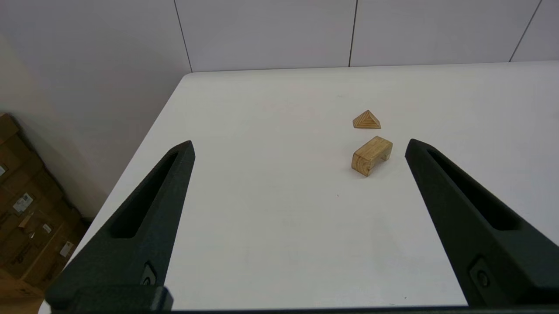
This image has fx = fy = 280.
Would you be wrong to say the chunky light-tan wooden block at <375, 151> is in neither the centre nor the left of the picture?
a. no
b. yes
a
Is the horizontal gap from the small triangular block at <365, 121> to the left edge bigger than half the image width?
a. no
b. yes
b
